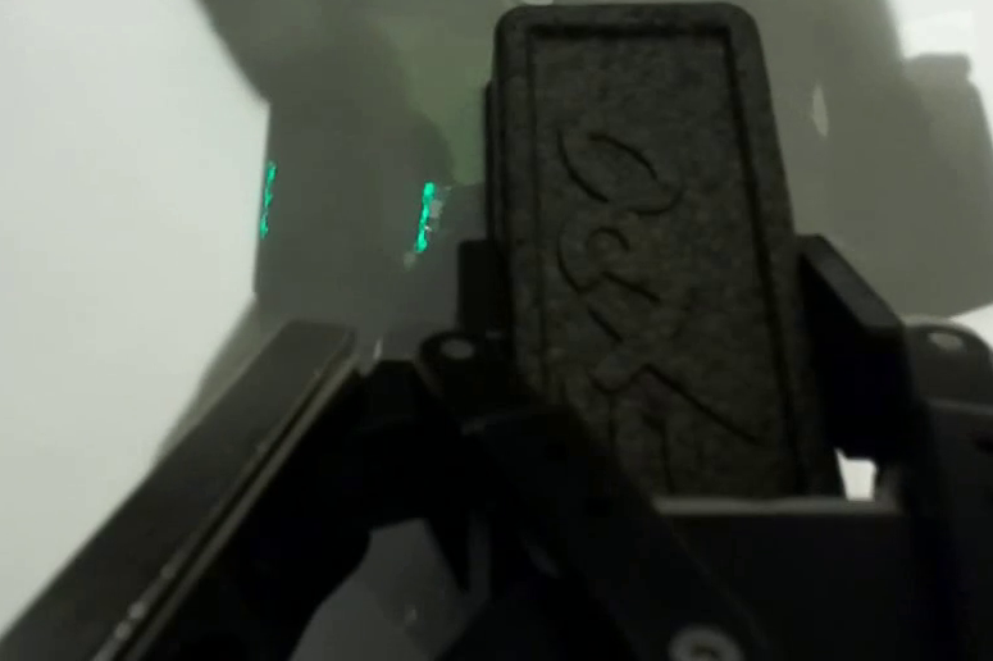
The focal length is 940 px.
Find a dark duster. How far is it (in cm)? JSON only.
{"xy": [641, 162], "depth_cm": 16.3}
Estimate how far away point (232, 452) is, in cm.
10.0
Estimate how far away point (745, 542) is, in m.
0.091
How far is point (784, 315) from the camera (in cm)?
14.8
